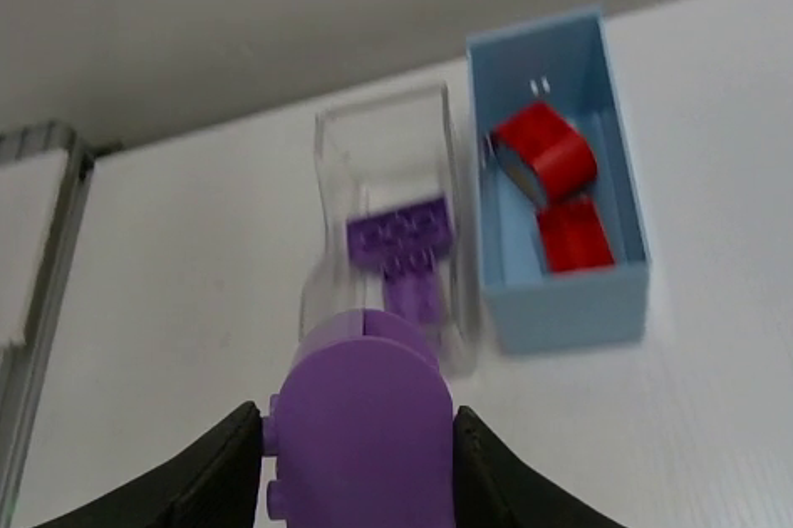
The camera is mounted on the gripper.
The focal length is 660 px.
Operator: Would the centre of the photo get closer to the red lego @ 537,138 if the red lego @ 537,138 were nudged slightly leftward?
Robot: Yes
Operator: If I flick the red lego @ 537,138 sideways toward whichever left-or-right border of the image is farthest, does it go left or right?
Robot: Left
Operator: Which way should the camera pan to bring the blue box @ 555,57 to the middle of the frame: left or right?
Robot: Right
